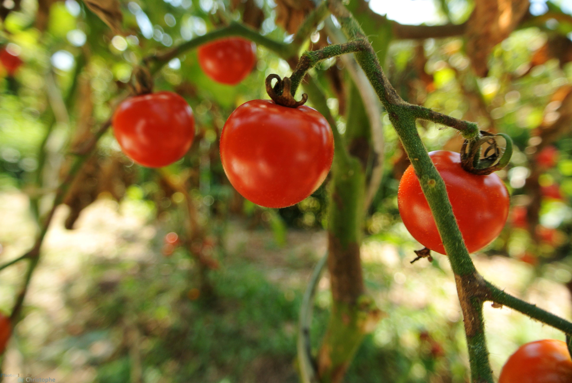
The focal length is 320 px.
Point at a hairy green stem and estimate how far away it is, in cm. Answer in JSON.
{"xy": [321, 56], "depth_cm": 7.8}
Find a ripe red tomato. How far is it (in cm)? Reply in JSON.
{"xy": [276, 152], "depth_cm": 9.3}
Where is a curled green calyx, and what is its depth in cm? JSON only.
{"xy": [485, 153], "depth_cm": 9.7}
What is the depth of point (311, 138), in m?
0.094
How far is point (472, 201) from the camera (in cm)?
9.3
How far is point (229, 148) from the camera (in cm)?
9.6
